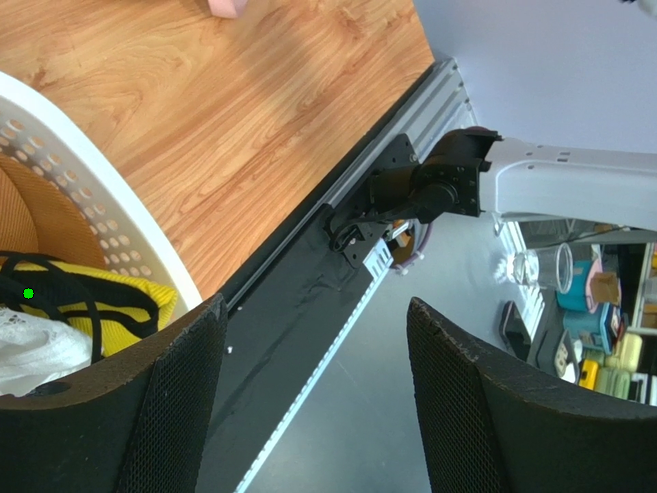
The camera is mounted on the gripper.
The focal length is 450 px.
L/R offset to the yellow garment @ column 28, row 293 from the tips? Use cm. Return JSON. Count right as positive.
{"right_cm": -13.4}
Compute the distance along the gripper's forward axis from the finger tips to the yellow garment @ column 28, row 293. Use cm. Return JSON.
{"value_cm": 3.4}
